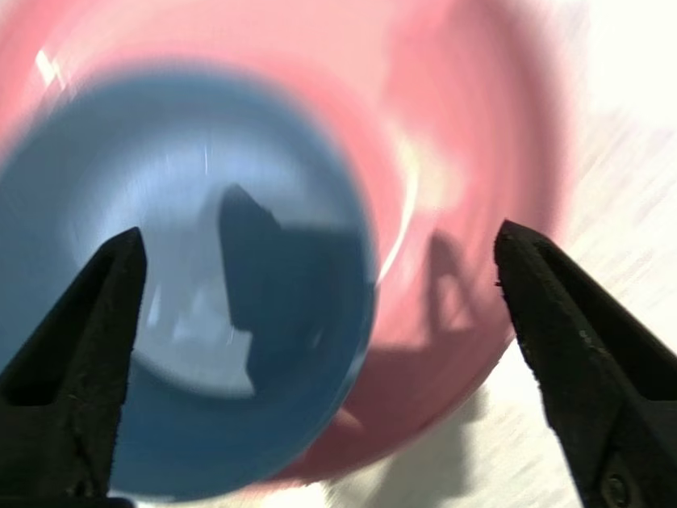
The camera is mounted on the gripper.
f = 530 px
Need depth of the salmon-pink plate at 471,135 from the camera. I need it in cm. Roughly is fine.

19

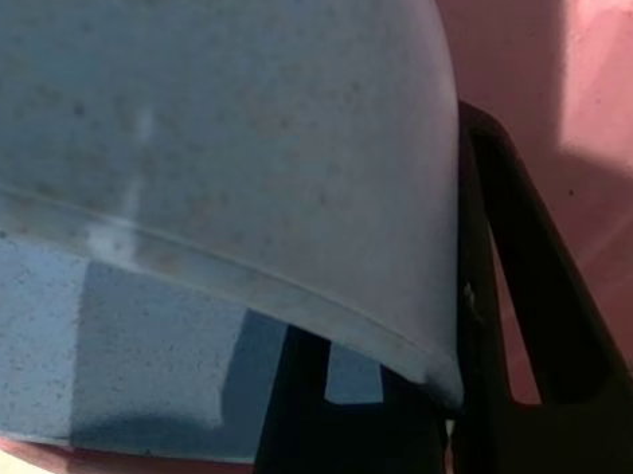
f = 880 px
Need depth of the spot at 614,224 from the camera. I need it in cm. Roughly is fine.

14

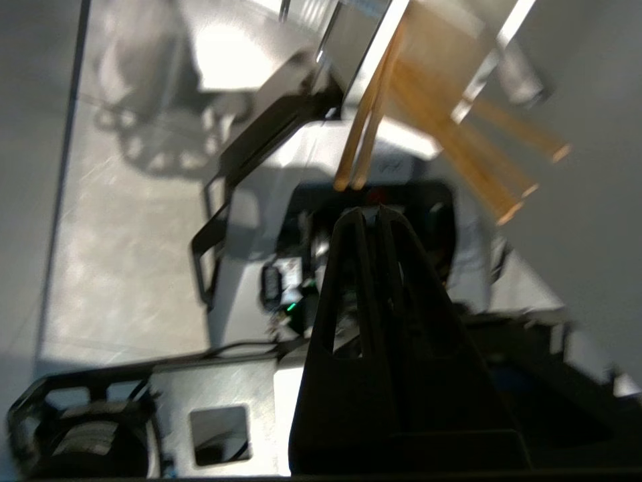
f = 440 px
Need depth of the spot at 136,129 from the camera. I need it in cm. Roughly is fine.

84

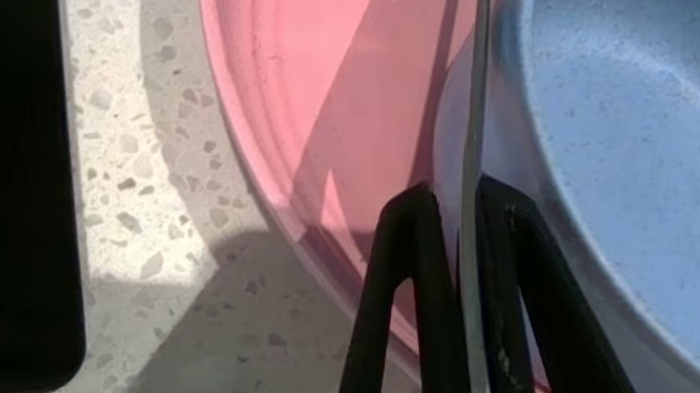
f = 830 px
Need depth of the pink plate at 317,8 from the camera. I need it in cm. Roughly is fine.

19

